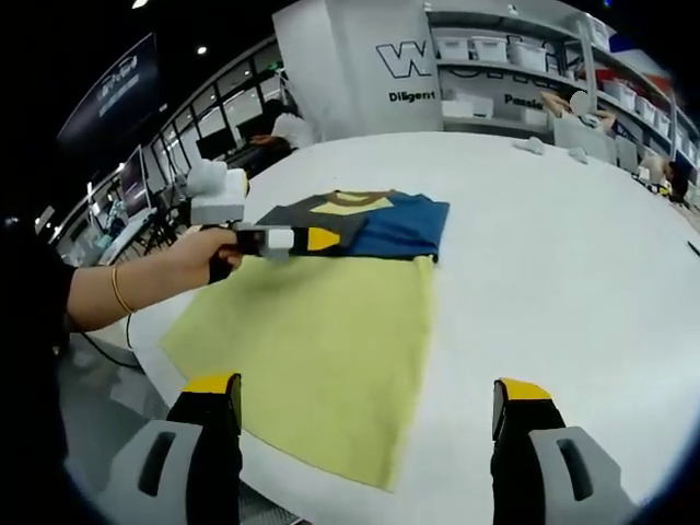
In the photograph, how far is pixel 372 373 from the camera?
185 millimetres

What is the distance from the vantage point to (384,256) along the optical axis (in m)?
0.29

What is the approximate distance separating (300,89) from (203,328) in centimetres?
269.3

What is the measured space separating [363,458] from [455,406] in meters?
0.08

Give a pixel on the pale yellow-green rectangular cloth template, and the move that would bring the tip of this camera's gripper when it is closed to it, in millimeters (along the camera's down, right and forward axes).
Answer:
[317,350], offset (18, -54, 84)

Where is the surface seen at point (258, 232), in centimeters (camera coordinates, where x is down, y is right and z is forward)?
(-4.7, -11.6, 23.8)

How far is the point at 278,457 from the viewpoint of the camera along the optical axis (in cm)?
13.7

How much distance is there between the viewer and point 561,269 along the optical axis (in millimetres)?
212

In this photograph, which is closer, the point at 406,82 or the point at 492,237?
the point at 492,237

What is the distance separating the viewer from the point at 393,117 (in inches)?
84.93

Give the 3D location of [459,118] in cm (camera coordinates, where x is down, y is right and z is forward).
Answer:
(-130.7, 81.5, 148.5)

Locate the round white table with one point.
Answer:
(569, 284)

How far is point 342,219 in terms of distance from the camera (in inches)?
14.67

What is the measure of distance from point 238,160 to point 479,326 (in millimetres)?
2405

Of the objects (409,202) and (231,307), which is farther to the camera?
(409,202)

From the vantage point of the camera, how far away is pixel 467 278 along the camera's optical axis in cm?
24.0

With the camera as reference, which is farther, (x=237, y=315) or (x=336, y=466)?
(x=237, y=315)

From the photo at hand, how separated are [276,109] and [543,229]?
2.41 metres

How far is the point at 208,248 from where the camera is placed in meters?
0.20
